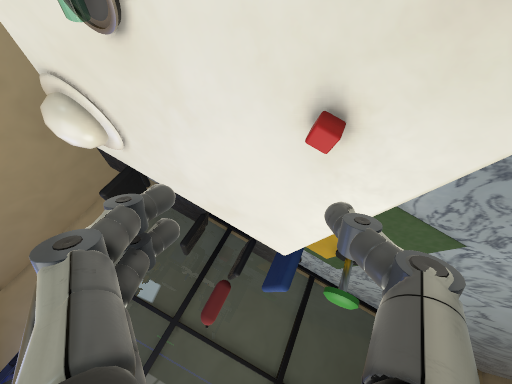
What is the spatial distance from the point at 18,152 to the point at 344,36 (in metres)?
2.701

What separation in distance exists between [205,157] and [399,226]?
5.170 ft

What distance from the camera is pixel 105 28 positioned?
13.58 inches

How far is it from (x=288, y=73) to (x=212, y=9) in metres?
0.124

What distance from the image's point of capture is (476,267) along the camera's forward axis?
149.8cm

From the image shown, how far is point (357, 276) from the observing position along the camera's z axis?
8.490ft

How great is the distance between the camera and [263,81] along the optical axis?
306mm

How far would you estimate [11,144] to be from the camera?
5.656 feet

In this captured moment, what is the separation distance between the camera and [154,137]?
0.592 meters

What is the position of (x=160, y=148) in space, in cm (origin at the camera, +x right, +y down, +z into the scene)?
(-29.4, -13.4, 62.9)

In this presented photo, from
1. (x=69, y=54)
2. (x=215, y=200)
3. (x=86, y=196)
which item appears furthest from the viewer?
(x=86, y=196)

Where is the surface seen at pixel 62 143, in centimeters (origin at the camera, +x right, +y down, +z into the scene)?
(-199.6, -50.0, 211.1)

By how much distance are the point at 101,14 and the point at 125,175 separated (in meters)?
1.575

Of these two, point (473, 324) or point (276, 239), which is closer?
point (276, 239)

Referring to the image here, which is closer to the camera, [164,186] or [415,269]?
[415,269]

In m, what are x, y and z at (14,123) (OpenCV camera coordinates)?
(-1.970, -0.559, 1.669)

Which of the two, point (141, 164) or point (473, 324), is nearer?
point (141, 164)

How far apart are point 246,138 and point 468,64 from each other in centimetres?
31.6

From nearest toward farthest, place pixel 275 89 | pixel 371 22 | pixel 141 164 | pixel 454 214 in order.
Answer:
pixel 371 22
pixel 275 89
pixel 141 164
pixel 454 214

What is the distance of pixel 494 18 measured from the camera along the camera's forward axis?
170 mm

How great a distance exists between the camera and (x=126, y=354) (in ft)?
0.134

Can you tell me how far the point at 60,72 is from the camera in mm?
550

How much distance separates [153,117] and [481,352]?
14.707ft
